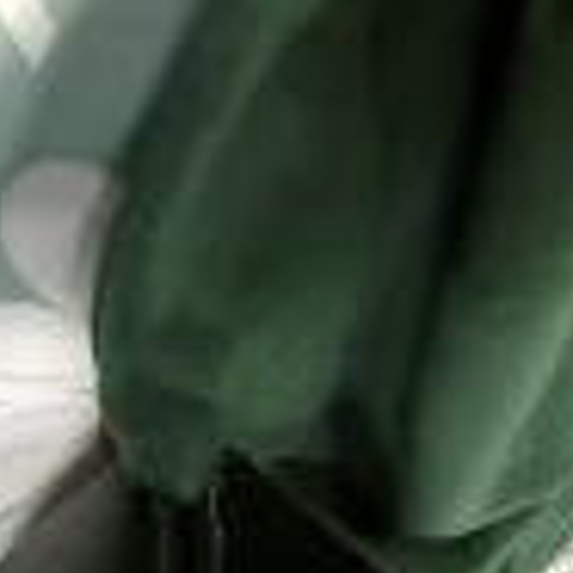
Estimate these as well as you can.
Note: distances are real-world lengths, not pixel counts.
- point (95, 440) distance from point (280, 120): 5.6cm
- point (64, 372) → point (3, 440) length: 1.1cm
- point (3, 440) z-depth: 17.2cm
